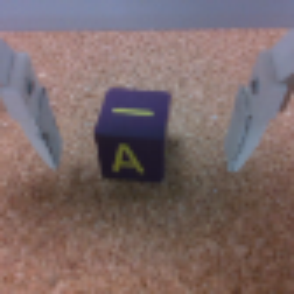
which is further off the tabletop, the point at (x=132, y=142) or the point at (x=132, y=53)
the point at (x=132, y=142)
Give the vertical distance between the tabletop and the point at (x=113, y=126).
approx. 1.4 inches
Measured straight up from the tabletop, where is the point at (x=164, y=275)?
approx. 0.0 inches
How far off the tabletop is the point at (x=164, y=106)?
approx. 1.4 inches
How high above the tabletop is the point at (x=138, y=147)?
approx. 1.0 inches
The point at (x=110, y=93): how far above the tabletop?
approx. 1.4 inches
